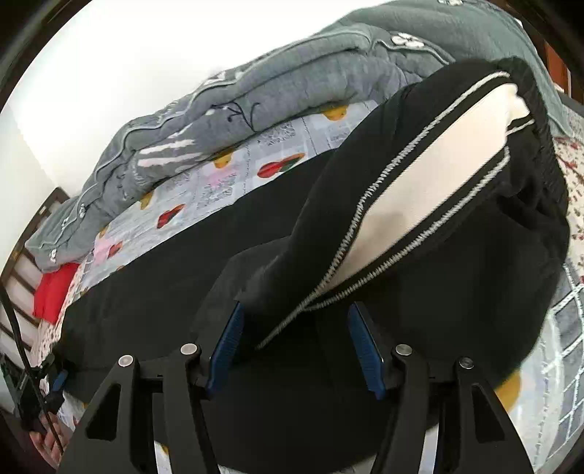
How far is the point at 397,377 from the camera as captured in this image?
6.4cm

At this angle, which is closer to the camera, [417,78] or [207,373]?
[207,373]

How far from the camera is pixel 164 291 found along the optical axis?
217 mm

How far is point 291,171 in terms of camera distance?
245 millimetres

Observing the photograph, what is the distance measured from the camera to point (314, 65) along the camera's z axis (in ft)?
0.966

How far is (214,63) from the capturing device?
0.487 metres

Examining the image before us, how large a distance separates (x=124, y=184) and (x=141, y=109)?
0.345m

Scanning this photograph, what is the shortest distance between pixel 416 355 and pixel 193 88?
2.678ft

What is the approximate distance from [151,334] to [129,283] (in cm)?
11.2

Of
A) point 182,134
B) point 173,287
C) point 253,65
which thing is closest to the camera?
point 173,287

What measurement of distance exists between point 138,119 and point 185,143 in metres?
0.227

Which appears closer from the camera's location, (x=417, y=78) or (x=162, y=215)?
(x=417, y=78)

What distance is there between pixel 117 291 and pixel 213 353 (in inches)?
11.69

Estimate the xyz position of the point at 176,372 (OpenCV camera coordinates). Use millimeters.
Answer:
(-41, 42, 61)

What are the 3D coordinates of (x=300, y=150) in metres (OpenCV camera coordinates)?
(0.007, -0.165, 0.353)

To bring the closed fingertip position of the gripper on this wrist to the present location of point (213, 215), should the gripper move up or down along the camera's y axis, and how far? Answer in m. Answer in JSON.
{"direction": "up", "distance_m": 0.076}

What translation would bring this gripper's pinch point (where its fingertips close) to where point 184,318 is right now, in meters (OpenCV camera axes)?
(-0.105, 0.030, 0.058)

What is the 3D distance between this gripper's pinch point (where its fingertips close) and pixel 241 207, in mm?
152

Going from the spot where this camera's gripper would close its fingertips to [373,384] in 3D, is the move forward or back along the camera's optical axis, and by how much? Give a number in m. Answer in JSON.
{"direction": "back", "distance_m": 0.062}

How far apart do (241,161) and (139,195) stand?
33.5 cm

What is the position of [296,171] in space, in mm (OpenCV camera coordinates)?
(1, -85, 240)

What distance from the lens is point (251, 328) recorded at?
0.410ft

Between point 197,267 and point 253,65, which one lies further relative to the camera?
point 253,65

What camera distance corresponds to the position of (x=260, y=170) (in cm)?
36.0

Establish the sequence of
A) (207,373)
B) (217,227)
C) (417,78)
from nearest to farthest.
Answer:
(207,373)
(217,227)
(417,78)

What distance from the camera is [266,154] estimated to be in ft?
1.256

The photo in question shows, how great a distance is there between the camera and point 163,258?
0.800ft
